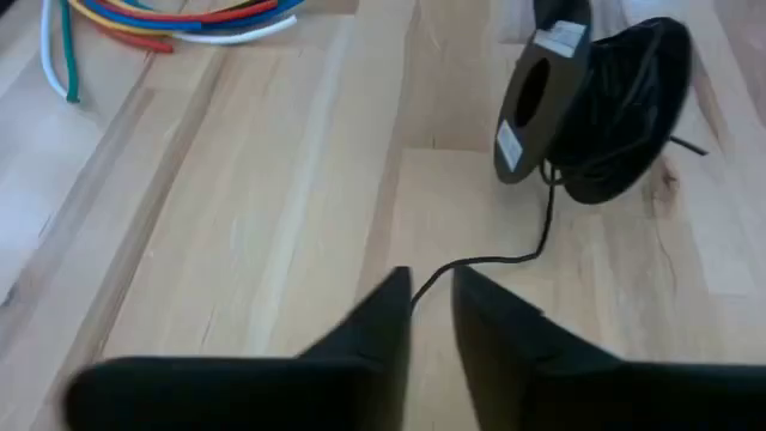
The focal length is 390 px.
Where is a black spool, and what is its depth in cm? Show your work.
Position in the image: (596, 93)
Edges: (511, 80), (675, 123)
Size in the image = √((675 − 511)² + (123 − 80)²) = 170 px
Actual size ≈ 6.0 cm
Depth = focal length × actual size ÷ size in the image = 390 × 6.0 ÷ 170 = 13.8 cm
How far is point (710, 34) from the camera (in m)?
0.22
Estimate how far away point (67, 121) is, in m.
0.23
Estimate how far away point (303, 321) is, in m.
0.16
